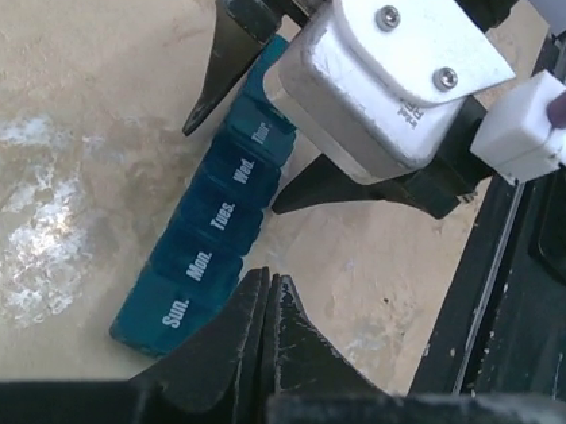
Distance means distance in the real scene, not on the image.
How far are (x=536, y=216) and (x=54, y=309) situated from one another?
0.37 m

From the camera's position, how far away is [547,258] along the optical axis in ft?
1.32

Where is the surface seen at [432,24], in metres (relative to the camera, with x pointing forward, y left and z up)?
(0.122, -0.035, 0.044)

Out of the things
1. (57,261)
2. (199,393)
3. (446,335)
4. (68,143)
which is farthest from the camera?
(446,335)

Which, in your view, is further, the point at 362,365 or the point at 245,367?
the point at 362,365

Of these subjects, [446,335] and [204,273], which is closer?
[204,273]

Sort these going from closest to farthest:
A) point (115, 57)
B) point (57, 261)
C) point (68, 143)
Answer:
point (57, 261) → point (68, 143) → point (115, 57)

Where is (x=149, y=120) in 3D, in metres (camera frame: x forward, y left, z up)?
(0.279, 0.071, 0.048)

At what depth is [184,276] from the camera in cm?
23.3

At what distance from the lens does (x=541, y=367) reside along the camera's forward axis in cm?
36.1

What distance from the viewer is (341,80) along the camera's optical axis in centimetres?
11.5

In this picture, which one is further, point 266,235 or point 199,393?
point 266,235

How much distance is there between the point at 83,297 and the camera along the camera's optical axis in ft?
0.76

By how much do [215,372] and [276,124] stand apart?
0.22 meters

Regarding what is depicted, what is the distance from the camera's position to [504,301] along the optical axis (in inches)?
14.54

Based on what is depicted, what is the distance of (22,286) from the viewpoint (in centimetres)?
22.0

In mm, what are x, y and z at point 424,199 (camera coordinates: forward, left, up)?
(181, -49, 4)

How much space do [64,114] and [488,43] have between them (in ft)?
0.67

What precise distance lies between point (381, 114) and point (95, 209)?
0.563 ft

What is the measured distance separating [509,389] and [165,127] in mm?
272

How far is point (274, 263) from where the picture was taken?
0.29 m

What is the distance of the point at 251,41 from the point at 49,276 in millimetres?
131

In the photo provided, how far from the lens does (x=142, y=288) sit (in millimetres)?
224
